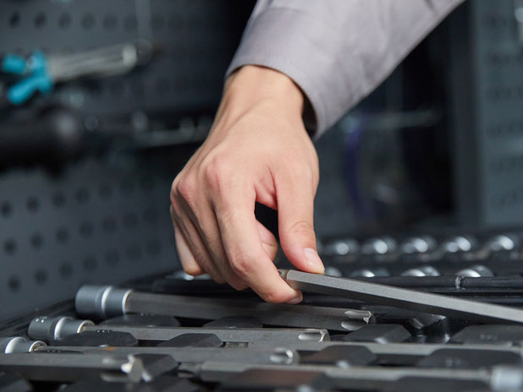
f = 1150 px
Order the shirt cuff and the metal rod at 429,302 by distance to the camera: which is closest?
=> the metal rod
